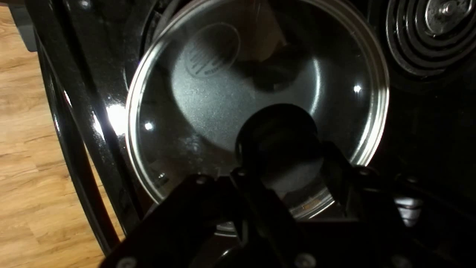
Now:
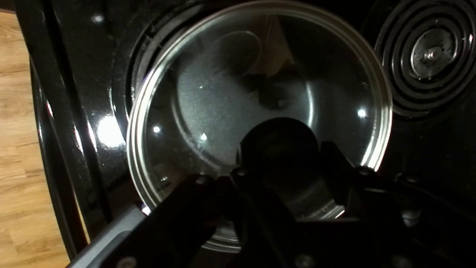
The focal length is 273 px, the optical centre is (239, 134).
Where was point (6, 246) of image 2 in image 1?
[27, 239]
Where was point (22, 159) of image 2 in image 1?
[32, 154]
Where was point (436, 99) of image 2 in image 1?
[450, 56]
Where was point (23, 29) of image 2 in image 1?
[31, 15]
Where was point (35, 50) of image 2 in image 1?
[45, 35]
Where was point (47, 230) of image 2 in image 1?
[65, 221]
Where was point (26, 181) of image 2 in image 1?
[39, 175]
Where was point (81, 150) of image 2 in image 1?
[102, 135]
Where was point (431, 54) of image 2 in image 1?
[446, 9]
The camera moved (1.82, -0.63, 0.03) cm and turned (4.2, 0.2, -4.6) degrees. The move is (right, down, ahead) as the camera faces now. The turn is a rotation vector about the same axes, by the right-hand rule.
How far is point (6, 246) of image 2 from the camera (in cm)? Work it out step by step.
Same point in image 1: (27, 239)
Lens distortion: small
With the camera's turn undone = (27, 239) rotated by (-4.2, -0.2, 4.6) degrees = (10, 245)
Shift in x = 10 - 6 = 4 px, too small to triangulate
Depth ~ 110.1 cm
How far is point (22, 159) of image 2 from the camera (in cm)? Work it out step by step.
Same point in image 1: (32, 154)
Lens distortion: small
With the camera's turn undone = (32, 154) rotated by (-4.2, -0.2, 4.6) degrees = (28, 157)
Shift in x = 28 - 22 = 6 px, too small to triangulate
Depth ~ 101.7 cm
